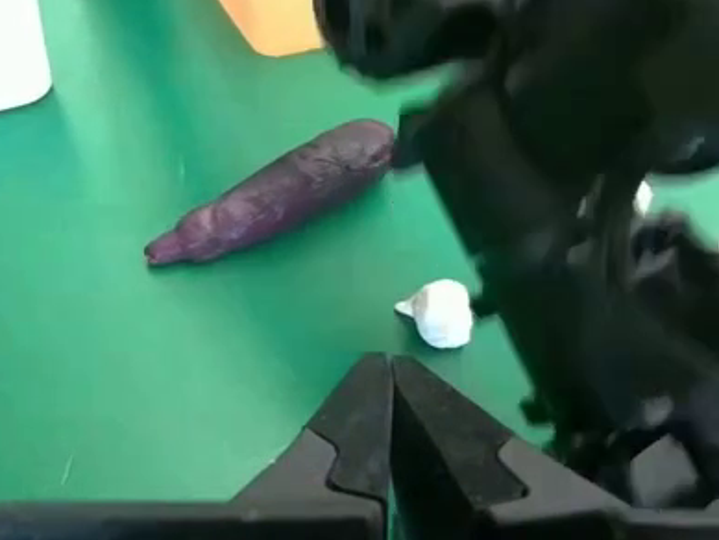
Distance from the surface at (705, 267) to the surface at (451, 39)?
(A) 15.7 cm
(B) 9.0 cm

(B) 9.0 cm

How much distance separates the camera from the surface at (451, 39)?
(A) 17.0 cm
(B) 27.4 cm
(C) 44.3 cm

(A) 17.0 cm

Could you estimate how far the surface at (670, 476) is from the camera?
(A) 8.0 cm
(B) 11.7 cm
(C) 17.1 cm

(C) 17.1 cm

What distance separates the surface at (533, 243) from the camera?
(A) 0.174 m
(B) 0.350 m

(A) 0.174 m

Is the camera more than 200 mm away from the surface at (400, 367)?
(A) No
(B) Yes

(A) No

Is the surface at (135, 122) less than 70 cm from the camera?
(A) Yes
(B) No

(A) Yes

